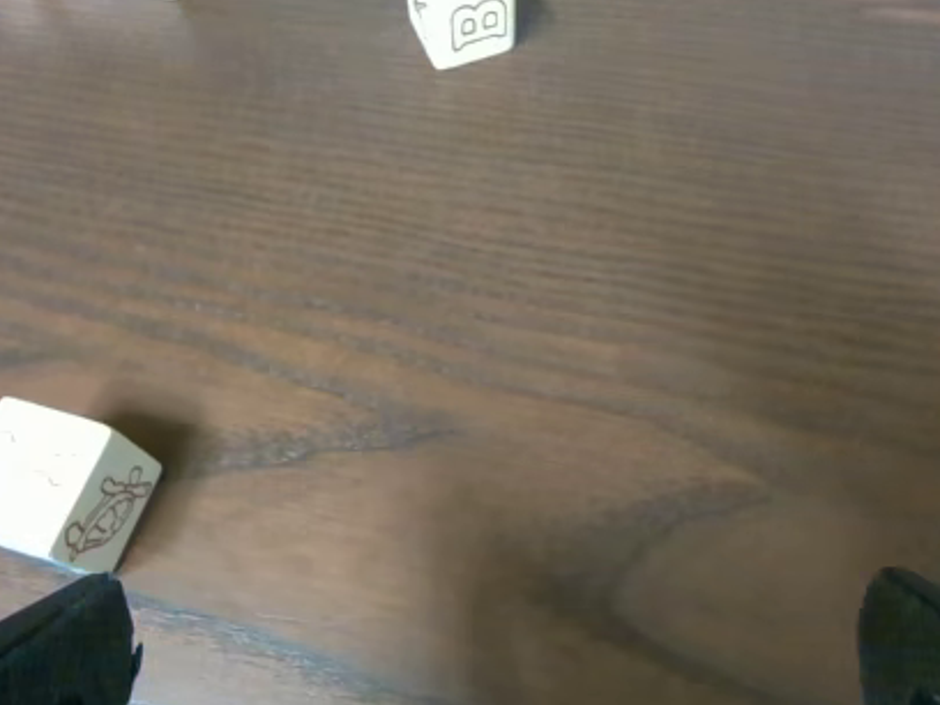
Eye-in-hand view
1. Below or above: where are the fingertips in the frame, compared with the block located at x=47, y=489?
Below
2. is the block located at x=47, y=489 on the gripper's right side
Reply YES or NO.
NO
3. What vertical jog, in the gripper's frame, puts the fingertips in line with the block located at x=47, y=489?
Down 22mm
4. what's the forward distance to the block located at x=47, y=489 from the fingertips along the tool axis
Around 62mm
